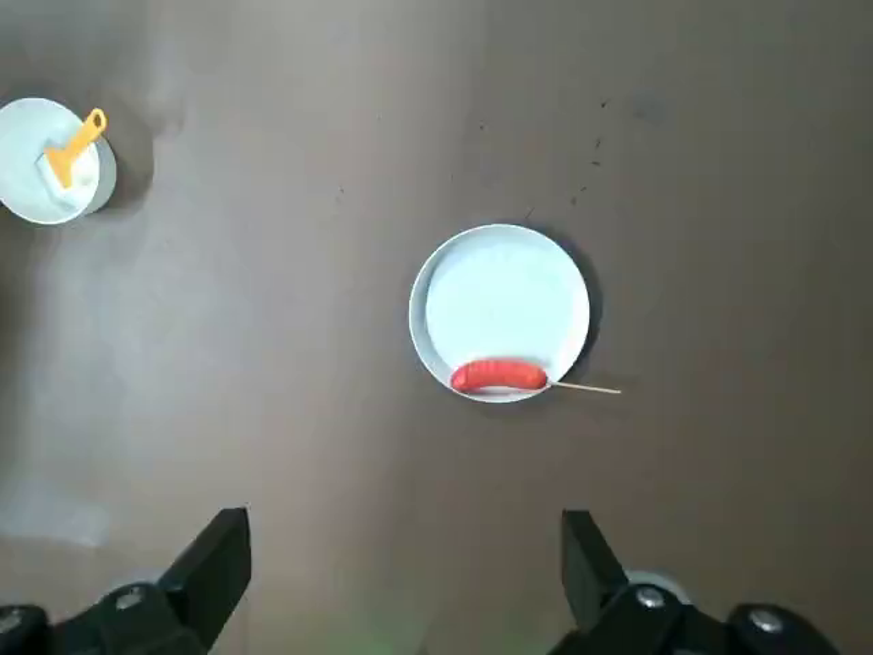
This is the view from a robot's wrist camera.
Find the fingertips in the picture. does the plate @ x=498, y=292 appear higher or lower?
higher

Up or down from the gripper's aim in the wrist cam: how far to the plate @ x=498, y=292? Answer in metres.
0.047 meters up

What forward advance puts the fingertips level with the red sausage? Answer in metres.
about 0.383 meters

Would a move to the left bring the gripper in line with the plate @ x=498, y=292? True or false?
false

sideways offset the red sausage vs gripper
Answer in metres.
0.050 meters to the right

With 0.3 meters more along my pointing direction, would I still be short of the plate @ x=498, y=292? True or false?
true

